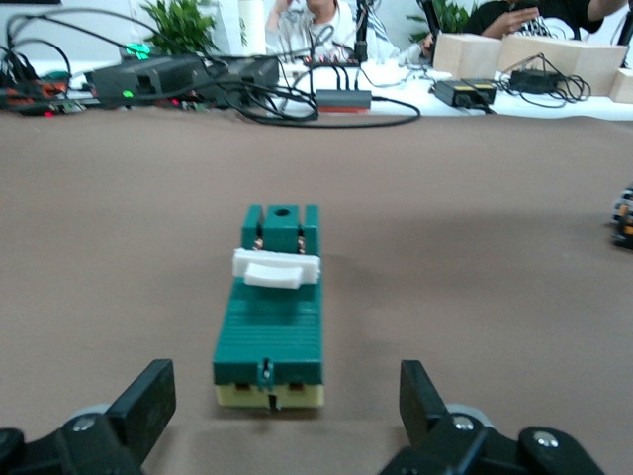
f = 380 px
Input: Tell me how far it is between pixel <113, 263> and pixel <286, 399>. Give it in mm. A rough figure will do. Don't use digits.
Output: One hundred sixty-two millimetres.
Input: Does pixel <113, 263> appear closer to the camera than pixel <42, 144> in this picture? Reply YES or NO.
Output: YES.
Input: Estimate the true distance between pixel <463, 283> and pixel <476, 383>. Give it in mm. A rough figure will do. Don't use digits.
Output: Seventy-five millimetres.
Input: Next, the distance between pixel <42, 144> and pixel <610, 105>. Give it in mm. A rough figure will do. Don't use digits.
Output: Nine hundred twenty-seven millimetres.
Input: Is it pixel <286, 399> or pixel <610, 105> that's farther from the camera?
Output: Pixel <610, 105>.
Input: Of pixel <463, 283> and pixel <476, 383>, which sits deeper in the scene?
Output: Pixel <463, 283>.
Input: Find the depth of pixel <464, 344>. Give it in mm. A rough figure will do. Don't use digits.
Output: One hundred ninety-one millimetres.
